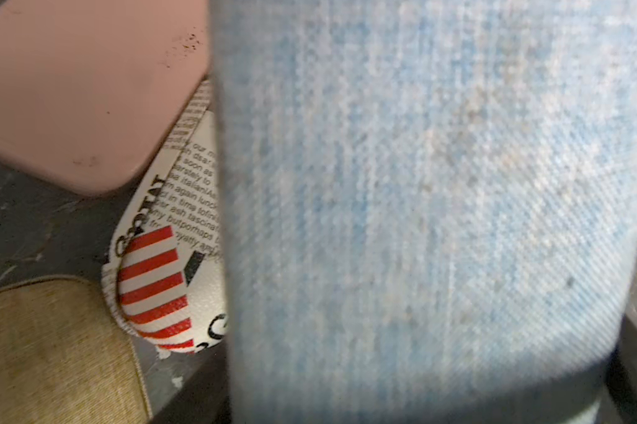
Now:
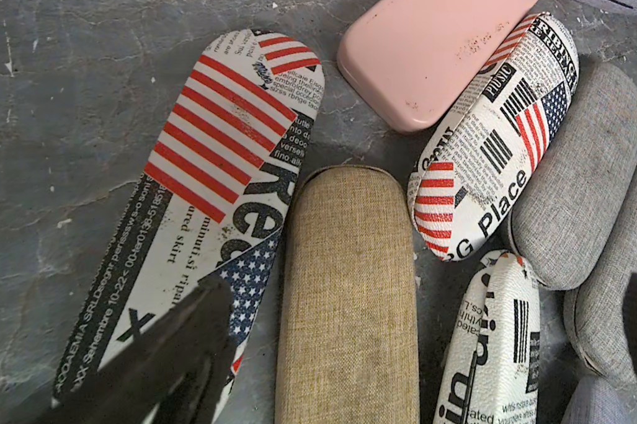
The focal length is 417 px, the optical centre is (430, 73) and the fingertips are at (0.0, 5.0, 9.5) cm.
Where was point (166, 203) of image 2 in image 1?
out of view
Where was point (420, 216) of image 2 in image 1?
[134, 319]
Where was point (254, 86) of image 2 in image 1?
out of view
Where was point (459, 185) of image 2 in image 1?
[188, 251]
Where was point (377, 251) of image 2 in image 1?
[48, 418]
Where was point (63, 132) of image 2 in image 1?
out of view
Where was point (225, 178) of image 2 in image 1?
out of view
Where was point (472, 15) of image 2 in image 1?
[179, 0]
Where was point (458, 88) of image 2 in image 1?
[171, 110]
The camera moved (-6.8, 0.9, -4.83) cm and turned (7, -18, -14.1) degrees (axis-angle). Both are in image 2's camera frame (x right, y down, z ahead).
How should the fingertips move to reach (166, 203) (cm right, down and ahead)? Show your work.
In image 1: out of view, so can't triangulate
Depth by eye ≈ 16.5 cm
Right of the camera ≈ -10.5 cm
Down from the camera ≈ 4.9 cm
From the fingertips = (right, down, depth) - fingertips = (-10.5, 4.9, 16.5) - (0.0, 5.0, 9.5) = (-10.5, -0.1, 7.0) cm
Between the fingers? no
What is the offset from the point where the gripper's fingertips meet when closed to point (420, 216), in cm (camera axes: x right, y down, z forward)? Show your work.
In image 1: (134, 319)
Lens distortion: small
Corrected for the turn = (134, 319) rotated by (-7, 18, 14.1) degrees = (239, 284)
Shift in x = 239 - 420 = -181 px
Pixels from centre = 239 - 430 = -191 px
Depth = (focal length * move right - pixels from centre * move ahead) / shift = (417 * (-6.8) - (-191) * (-4.83)) / (-181) = (-2835.6 - 922.53) / (-181) = -3758.13 / (-181) = 20.8 cm
Right of the camera ≈ -0.5 cm
Down from the camera ≈ 6.7 cm
From the fingertips = (right, down, depth) - fingertips = (-0.5, 6.7, 20.8) - (0.0, 5.0, 9.5) = (-0.5, 1.7, 11.3) cm
Between the fingers? no
